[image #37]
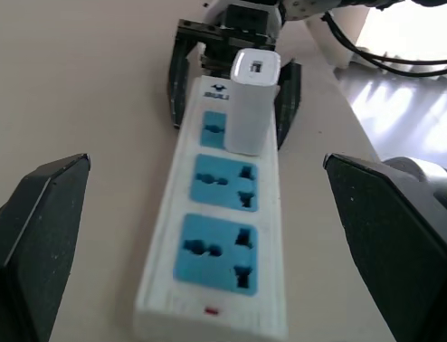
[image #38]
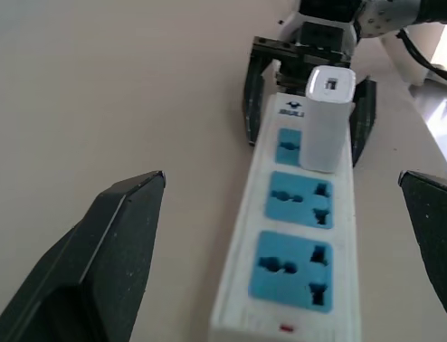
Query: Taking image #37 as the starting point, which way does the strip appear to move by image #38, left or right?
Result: right
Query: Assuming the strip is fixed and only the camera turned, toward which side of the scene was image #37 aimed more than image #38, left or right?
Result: right
